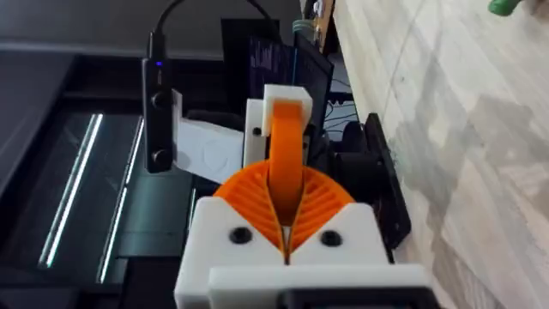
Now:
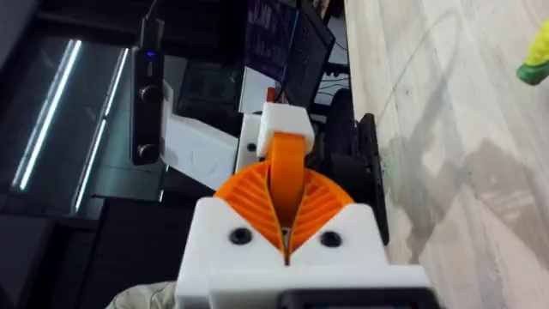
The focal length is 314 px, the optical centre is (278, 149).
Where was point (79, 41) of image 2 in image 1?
[100, 115]
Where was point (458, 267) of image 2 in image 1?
[484, 223]
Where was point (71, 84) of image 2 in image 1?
[93, 156]
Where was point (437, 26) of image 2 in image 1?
[417, 12]
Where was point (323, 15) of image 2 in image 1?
[321, 51]
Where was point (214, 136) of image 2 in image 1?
[221, 134]
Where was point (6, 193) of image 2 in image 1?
[33, 271]
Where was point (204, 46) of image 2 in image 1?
[214, 104]
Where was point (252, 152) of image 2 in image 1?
[258, 136]
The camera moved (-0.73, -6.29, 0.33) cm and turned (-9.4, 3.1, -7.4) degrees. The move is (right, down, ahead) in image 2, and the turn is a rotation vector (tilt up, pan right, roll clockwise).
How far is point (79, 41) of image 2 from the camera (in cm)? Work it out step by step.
In image 1: (100, 115)
Lens distortion: small
Corrected for the turn = (100, 115) rotated by (9.4, -3.1, 7.4) degrees = (79, 34)
Parallax in y = 34 − 41 = -7 px, too small to triangulate
Estimated depth ≈ 301.0 cm
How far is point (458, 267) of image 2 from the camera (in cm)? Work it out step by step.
In image 1: (484, 223)
Lens distortion: small
Corrected for the turn = (484, 223) rotated by (9.4, -3.1, 7.4) degrees = (448, 192)
Parallax in y = 192 − 267 = -75 px
Pixels from centre = 192 − 149 = 43 px
Depth = (focal length × move down − pixels from centre × move ahead) ÷ parallax = (314 × (-6.29) − 43 × 0.33) ÷ (-75) = (-1975.06 − 14.19) ÷ (-75) = -1989.25 ÷ (-75) = 26.5 cm
